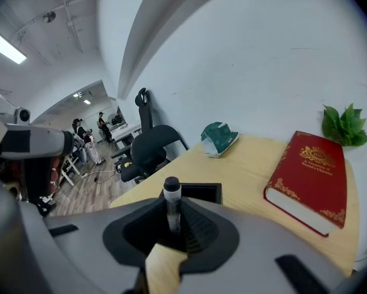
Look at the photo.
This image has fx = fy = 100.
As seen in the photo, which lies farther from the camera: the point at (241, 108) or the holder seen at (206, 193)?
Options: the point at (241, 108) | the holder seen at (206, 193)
the point at (241, 108)
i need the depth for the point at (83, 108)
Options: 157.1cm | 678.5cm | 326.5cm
326.5cm
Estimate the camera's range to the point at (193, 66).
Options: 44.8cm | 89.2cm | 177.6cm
44.8cm
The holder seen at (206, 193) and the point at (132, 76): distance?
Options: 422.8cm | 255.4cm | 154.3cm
154.3cm
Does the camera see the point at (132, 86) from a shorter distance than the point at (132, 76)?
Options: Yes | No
No
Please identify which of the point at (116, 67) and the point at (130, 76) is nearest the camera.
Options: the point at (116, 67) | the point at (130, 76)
the point at (116, 67)
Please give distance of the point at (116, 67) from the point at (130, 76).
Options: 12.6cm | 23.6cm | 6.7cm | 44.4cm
23.6cm
